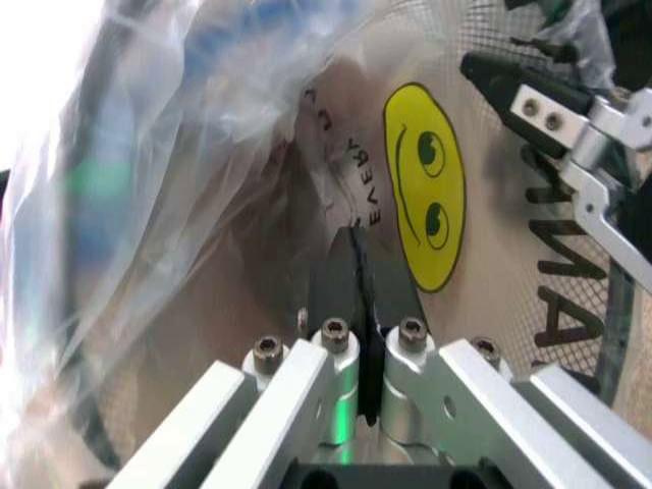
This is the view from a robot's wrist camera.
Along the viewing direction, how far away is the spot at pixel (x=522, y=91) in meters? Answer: 0.152
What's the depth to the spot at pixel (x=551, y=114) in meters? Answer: 0.145
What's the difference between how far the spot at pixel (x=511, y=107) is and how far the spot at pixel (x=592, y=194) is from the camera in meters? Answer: 0.021
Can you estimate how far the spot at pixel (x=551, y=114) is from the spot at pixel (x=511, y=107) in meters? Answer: 0.017
